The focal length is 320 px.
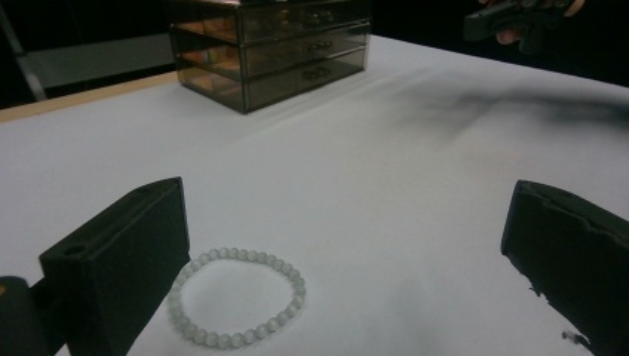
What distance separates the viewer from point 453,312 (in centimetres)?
16.6

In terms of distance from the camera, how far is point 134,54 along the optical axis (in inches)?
56.83

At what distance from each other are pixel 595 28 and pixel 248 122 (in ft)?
1.28

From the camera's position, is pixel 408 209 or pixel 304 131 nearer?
pixel 408 209

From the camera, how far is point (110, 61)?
1.38m

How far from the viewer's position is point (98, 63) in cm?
134.4

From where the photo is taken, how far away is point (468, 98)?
1.359 feet

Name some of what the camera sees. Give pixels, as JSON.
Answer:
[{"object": "bracelet", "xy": [238, 297]}]

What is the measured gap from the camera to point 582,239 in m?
0.07

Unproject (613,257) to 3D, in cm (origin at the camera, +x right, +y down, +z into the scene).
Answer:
(5.9, 1.6, 6.3)

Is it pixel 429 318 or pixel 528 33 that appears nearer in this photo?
pixel 429 318

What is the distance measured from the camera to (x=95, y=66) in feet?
4.40

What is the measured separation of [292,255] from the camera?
19.2cm

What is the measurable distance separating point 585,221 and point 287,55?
340 mm

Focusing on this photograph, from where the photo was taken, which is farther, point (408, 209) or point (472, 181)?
point (472, 181)

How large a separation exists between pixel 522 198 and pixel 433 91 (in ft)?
1.27

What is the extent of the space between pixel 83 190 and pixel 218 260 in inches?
5.08

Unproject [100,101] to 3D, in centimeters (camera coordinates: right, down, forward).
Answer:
(-24.4, -8.8, 36.4)
